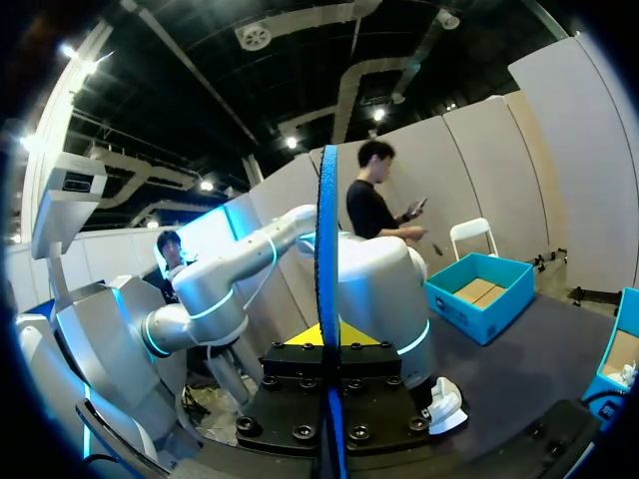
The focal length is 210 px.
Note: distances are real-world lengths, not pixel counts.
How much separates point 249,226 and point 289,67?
3057mm

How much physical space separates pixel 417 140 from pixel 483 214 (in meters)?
1.01

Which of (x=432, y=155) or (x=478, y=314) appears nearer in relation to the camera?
(x=478, y=314)

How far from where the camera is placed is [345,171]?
1783mm

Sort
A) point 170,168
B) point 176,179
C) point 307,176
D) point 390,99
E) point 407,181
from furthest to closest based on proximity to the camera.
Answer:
point 390,99
point 176,179
point 170,168
point 407,181
point 307,176

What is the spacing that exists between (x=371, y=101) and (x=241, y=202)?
452.3cm

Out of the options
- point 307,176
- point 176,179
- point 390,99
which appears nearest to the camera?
point 307,176

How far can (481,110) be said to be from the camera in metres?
1.39

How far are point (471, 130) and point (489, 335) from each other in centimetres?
198.8

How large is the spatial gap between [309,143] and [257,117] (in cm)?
188.3

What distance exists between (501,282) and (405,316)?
78.6 cm

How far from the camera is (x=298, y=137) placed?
501.9cm

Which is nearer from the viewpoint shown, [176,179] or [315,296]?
[315,296]

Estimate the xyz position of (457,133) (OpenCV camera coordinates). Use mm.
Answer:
(1246, -1127, 1617)

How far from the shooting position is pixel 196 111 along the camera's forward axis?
2.47 meters

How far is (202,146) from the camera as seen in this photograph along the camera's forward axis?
3.50 m

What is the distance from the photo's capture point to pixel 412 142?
5.939ft

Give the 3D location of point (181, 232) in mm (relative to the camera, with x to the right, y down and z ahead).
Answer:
(-1570, -140, 1755)

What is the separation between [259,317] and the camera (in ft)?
6.66

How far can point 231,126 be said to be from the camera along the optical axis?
11.744 feet

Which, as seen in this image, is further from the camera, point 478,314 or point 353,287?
point 478,314

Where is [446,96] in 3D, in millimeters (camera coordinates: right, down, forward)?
(2779, -3663, 3623)

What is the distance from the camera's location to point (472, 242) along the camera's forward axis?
5.985 ft
